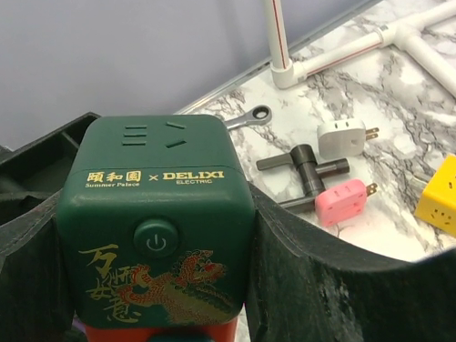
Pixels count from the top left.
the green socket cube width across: 2.1 in
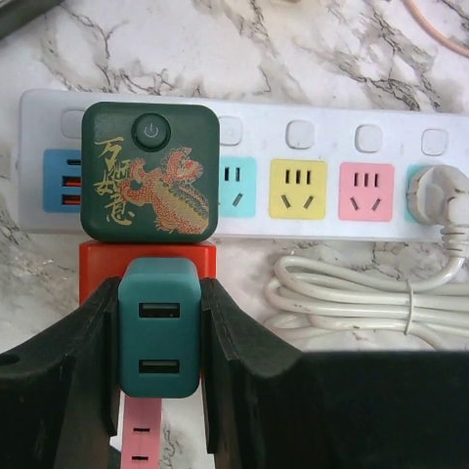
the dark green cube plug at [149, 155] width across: 2.1 in
